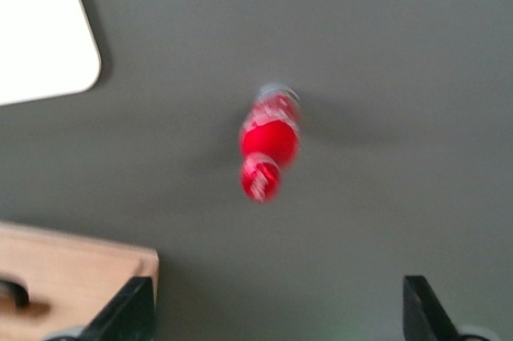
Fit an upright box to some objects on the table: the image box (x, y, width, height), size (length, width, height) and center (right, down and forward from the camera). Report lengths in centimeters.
- red bottle: [239, 86, 61, 117]; [5.0, 4.5, 16.1]; [1.4, -3.7, 39.3] cm

